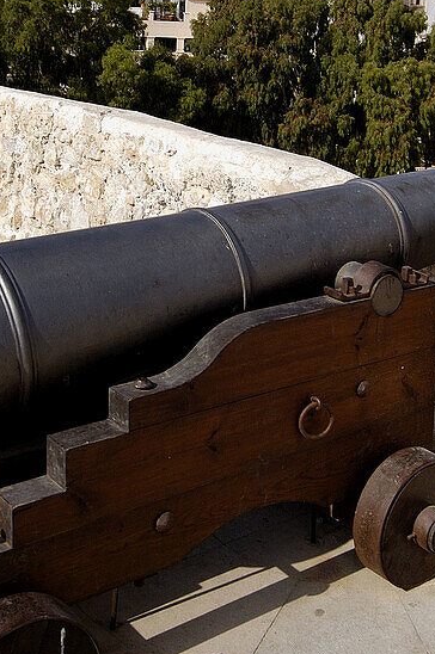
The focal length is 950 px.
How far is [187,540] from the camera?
7.42 feet

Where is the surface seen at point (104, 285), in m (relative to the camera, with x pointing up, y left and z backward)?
(0.09, 0.25, -2.10)

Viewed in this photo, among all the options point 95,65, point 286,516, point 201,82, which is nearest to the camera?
point 286,516

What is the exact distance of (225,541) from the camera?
284cm

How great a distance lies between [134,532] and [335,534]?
0.90 m

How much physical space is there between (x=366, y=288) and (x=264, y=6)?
1746 centimetres

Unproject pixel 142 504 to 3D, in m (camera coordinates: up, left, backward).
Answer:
(-0.38, 0.16, -2.13)

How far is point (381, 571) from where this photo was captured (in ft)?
8.20

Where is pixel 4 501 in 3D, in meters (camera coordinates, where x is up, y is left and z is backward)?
(-0.34, 0.42, -1.95)

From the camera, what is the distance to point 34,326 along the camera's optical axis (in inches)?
78.6

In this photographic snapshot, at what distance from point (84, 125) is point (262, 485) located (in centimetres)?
276

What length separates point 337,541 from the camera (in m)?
2.83

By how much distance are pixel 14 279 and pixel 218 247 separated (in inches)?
20.6

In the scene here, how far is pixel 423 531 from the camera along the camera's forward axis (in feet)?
8.19

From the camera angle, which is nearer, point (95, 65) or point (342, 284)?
point (342, 284)

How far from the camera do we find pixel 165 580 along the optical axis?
2675 millimetres

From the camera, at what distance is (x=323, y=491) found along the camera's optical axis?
2487mm

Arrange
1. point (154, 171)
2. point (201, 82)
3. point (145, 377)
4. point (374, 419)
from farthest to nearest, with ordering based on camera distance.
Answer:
point (201, 82) > point (154, 171) > point (374, 419) > point (145, 377)

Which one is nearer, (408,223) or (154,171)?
(408,223)

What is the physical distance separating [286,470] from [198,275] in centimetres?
54

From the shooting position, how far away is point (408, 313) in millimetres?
2494

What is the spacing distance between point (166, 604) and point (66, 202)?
9.06 feet

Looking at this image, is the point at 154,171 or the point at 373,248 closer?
the point at 373,248
